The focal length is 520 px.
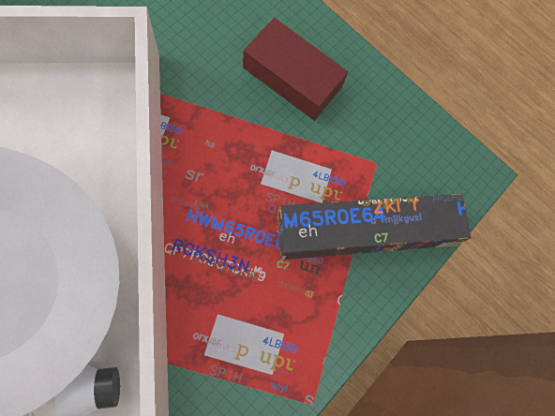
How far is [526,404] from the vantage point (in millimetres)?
657

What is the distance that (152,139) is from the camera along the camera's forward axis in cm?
44.1

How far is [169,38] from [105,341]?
0.296 metres

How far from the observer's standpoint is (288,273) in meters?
0.479

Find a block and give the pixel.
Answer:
[293, 68]

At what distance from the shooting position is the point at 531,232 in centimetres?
151.8

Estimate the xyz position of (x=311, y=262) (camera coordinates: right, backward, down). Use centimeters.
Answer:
(3.2, -48.3, 5.1)

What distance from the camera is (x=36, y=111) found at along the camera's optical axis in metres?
0.499

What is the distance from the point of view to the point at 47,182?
0.413 m

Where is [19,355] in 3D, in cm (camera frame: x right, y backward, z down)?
(-18.8, -39.6, 10.8)

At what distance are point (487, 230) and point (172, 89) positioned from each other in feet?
4.071

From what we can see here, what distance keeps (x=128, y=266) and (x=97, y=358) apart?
79 millimetres

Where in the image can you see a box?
[371,226]

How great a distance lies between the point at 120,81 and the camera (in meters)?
0.514

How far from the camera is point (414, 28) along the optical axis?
1673mm
